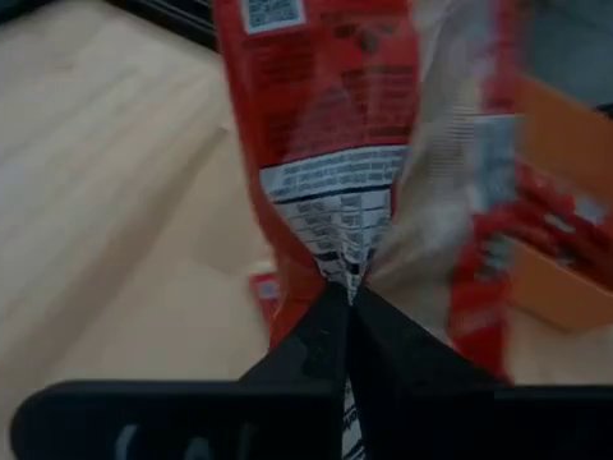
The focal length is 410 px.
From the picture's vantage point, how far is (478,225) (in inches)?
4.79

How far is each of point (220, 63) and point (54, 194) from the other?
26.2cm

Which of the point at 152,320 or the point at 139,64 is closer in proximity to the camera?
the point at 152,320

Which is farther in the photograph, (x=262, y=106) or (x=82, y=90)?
(x=82, y=90)

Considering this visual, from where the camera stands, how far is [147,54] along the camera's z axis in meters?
0.473

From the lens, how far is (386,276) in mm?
113

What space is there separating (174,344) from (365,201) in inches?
8.61

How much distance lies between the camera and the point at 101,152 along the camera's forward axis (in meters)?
0.366

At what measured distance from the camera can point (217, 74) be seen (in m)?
0.482

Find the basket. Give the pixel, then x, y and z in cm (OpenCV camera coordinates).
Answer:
(598, 249), at (26.2, 1.8, 36.4)

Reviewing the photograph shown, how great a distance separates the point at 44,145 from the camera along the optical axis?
35.4 centimetres

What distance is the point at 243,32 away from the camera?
0.102 metres

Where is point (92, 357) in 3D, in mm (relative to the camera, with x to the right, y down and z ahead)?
(-135, 80, 261)

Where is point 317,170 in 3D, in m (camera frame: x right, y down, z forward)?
(0.003, -0.015, 0.107)

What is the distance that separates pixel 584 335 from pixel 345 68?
0.401m

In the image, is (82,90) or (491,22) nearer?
(491,22)

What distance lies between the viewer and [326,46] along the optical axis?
0.105m

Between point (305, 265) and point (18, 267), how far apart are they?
0.859ft
